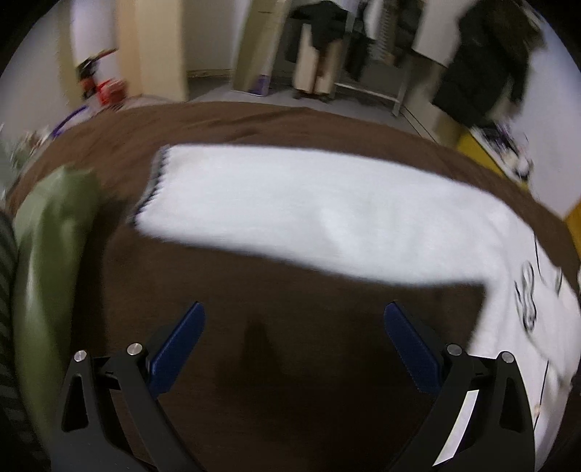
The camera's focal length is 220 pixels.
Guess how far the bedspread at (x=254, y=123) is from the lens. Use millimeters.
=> Depth: 272 millimeters.
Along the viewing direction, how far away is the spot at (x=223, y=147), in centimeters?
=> Estimated at 23.1 centimeters.
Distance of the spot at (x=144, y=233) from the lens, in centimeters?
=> Around 16.7 centimeters.
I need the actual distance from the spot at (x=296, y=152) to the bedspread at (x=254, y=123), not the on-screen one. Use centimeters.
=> Roughly 8.8 centimeters.
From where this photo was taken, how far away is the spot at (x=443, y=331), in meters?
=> I'd say 0.152 meters.
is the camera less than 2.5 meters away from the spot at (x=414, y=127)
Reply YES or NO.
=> YES
